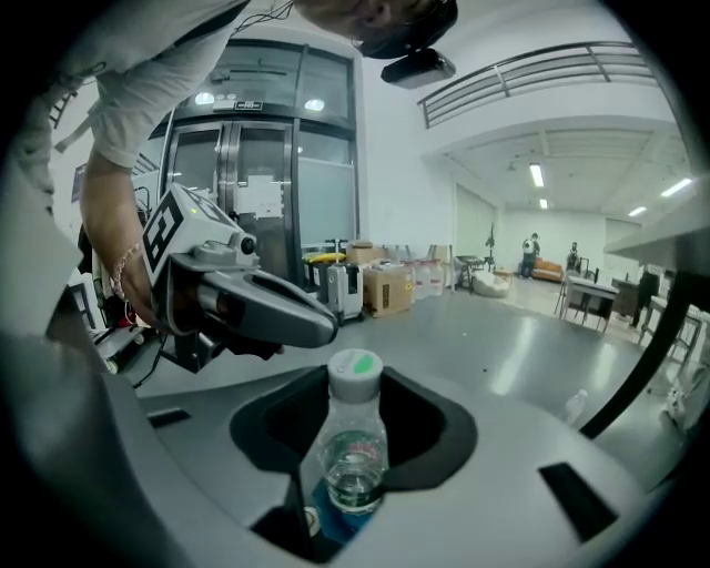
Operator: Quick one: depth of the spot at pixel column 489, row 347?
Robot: 106 centimeters.
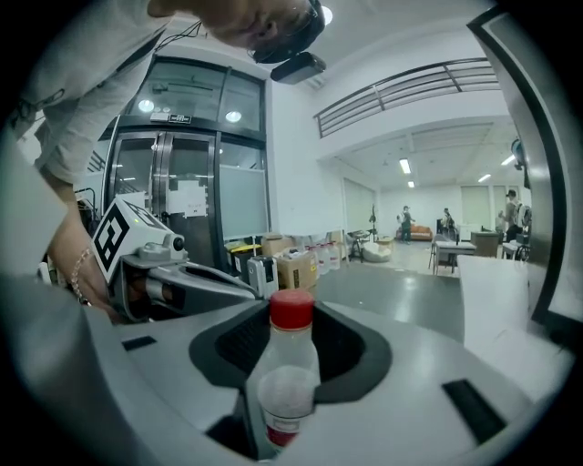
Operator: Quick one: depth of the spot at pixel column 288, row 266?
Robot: 164 centimeters.
